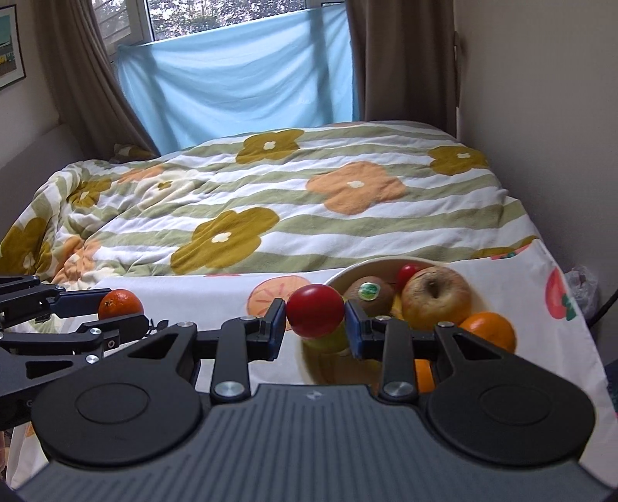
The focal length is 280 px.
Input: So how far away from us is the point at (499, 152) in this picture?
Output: ~94.0 centimetres
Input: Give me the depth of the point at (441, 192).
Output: ~76.4 centimetres
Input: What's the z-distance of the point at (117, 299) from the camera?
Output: ~15.5 centimetres
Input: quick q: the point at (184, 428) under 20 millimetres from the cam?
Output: no
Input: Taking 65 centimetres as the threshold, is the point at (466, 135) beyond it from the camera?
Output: yes
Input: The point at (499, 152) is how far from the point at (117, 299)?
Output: ~123.7 centimetres
